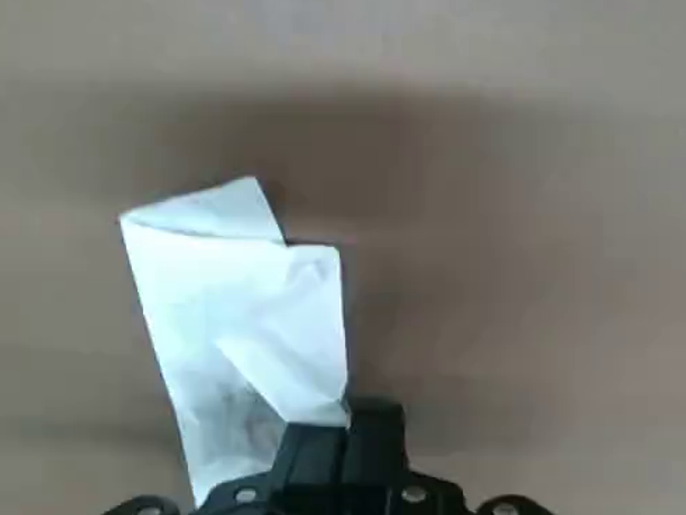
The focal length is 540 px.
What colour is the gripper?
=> The gripper is black.
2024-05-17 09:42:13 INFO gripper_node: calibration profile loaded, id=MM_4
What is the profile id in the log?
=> The profile id is MM_4.
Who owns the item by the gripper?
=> I can't tell from the photo who owns it.
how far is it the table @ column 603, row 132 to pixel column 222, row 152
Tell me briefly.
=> About 100 millimeters, straight-line.
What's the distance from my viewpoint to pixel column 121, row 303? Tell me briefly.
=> Approximately 160 millimeters.
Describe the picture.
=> A black gripper is at a crumpled, folded white sheet that looks like paper or tissue, above a plain brownish surface with a soft shadow.
